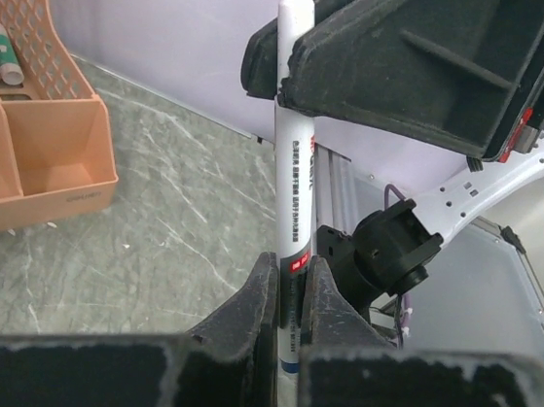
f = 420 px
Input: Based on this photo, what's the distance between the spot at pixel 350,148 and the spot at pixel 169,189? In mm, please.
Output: 354 mm
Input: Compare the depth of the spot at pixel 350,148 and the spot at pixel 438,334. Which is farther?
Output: the spot at pixel 350,148
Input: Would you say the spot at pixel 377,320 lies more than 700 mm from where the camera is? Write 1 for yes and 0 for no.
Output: 0
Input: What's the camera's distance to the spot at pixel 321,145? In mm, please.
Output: 734 mm
